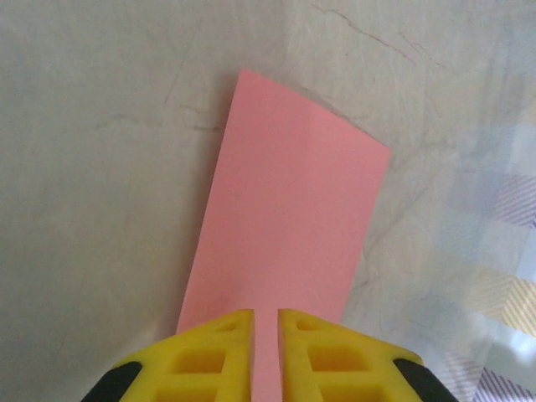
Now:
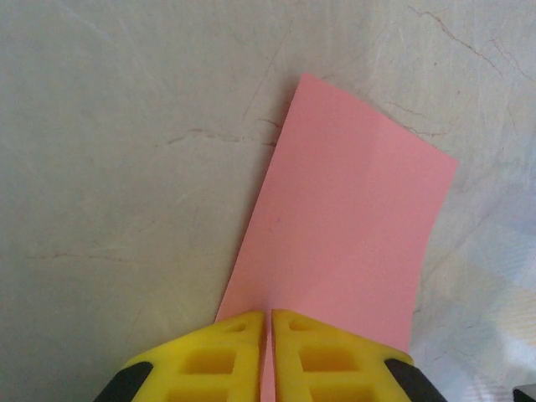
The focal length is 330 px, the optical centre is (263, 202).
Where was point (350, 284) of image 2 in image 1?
[291, 256]
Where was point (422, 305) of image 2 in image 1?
[369, 277]
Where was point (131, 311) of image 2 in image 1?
[75, 281]
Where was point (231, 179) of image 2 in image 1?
[159, 159]
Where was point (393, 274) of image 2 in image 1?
[334, 247]
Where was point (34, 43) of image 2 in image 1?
out of view
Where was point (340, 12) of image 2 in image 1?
[246, 11]
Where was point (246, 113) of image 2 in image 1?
[167, 100]
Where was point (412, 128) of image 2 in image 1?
[332, 112]
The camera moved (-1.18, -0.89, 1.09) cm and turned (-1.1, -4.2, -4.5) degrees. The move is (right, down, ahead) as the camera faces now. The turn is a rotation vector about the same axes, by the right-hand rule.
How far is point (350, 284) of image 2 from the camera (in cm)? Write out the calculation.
Match in image 1: (291, 256)
Lens distortion: small
With the camera's turn undone = (291, 256) rotated by (1.1, 4.2, 4.5) degrees = (311, 253)
Parallax in x = 311 - 350 = -39 px
Pixels from centre = 311 - 263 = 48 px
Depth = (focal length * move right - pixels from centre * move ahead) / parallax = (330 * (-1.18) - 48 * 1.09) / (-39) = (-389.4 - 52.32) / (-39) = -441.72 / (-39) = 11.3 cm
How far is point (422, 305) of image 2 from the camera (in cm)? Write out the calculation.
Match in image 1: (369, 277)
Lens distortion: small
With the camera's turn undone = (369, 277) rotated by (1.1, 4.2, 4.5) degrees = (390, 281)
Parallax in x = 390 - 422 = -32 px
Pixels from centre = 390 - 263 = 127 px
Depth = (focal length * move right - pixels from centre * move ahead) / parallax = (330 * (-1.18) - 127 * 1.09) / (-32) = (-389.4 - 138.43) / (-32) = -527.83 / (-32) = 16.5 cm
